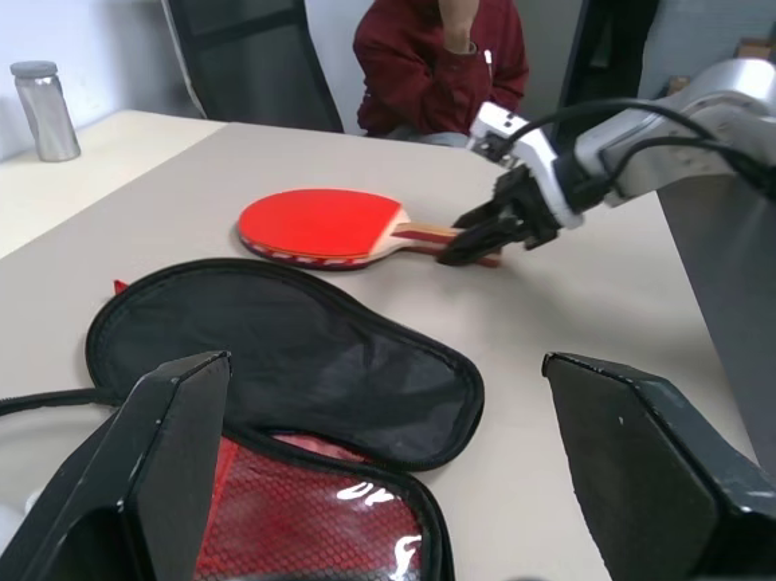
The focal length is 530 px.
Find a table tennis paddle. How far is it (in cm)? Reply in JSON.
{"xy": [309, 228], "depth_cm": 50.6}
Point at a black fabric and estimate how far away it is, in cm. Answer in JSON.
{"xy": [326, 369], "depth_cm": 35.4}
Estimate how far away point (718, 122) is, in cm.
32.4
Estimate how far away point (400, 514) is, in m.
0.254
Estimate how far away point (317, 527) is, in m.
0.244
